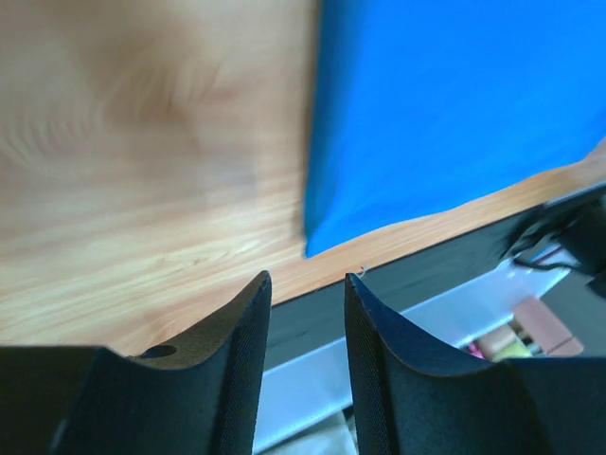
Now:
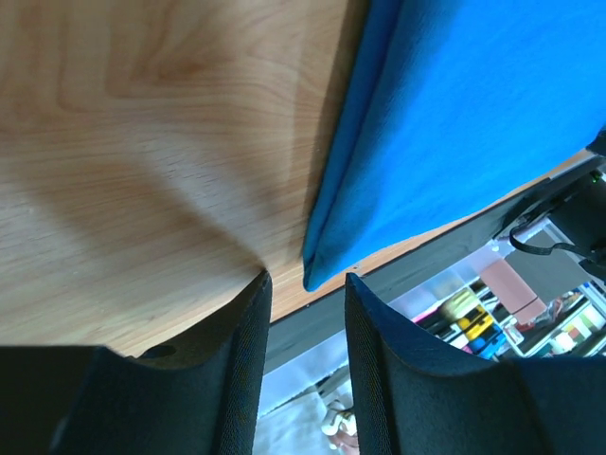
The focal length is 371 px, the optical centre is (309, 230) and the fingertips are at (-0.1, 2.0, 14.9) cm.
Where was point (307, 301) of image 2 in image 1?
[315, 286]
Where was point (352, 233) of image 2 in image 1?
[329, 208]
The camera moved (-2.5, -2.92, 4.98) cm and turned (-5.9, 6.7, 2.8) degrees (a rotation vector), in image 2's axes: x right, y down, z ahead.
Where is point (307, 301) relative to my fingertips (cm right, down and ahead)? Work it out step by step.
Same point in image 1: (315, 286)
Lens distortion: small
Without the rotation = (315, 286) rotated by (5.9, -6.7, -2.8) degrees = (273, 248)
Parallax in y = 248 − 301 = -53 px
Pixels from centre = 248 − 230 = 18 px
Depth = (focal length × move down − pixels from centre × move ahead) / parallax = (371 × (-2.92) − 18 × 4.98) / (-53) = (-1083.32 − 89.64) / (-53) = -1172.96 / (-53) = 22.1 cm
Right of the camera = (x − centre x) × depth / focal length = (307 − 309) × 22.1 / 371 = -0.1 cm
Down from the camera = (y − centre y) × depth / focal length = (301 − 230) × 22.1 / 371 = 4.2 cm
From the fingertips = (right, down, depth) − fingertips = (-0.1, 4.2, 22.1) − (-0.1, 2.0, 14.9) = (0.0, 2.2, 7.2) cm
Is that point where the fingertips would close? no
